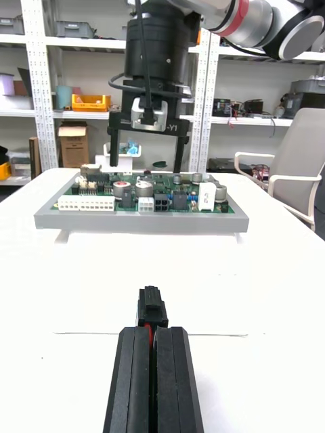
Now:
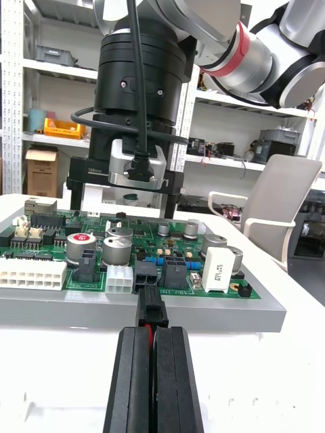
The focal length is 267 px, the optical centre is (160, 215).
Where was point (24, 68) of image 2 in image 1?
[47, 46]
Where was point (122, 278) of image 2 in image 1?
[147, 202]
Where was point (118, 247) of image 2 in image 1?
[144, 187]
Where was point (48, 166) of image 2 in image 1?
[79, 141]
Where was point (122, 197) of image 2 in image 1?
[151, 164]
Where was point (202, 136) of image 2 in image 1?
[228, 95]
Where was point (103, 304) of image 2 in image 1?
[138, 216]
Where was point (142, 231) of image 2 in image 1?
[162, 181]
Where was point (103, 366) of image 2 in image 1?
[140, 255]
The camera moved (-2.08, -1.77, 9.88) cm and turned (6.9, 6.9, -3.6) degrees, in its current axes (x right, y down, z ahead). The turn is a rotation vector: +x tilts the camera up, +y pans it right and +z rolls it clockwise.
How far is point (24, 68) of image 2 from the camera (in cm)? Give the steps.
Match in image 1: (47, 46)
Lens distortion: small
With the camera's turn undone = (47, 46) rotated by (-6.9, -6.9, 3.6) degrees = (26, 73)
Disparity in y = 73 − 68 = 5 px, too small to triangulate
Estimated depth ≈ 210.4 cm
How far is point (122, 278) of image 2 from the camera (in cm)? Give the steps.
Match in image 1: (147, 202)
Lens distortion: small
With the camera's turn undone = (147, 202) rotated by (-6.9, -6.9, 3.6) degrees = (114, 232)
Disparity in y = 232 − 278 = -46 px
Pixels from centre = 232 − 215 = 17 px
Depth = (focal length × move down − pixels from centre × move ahead) / disparity = (267 × (-1.77) − 17 × 9.88) / (-46) = (-472.59 − 167.96) / (-46) = -640.55 / (-46) = 13.9 cm
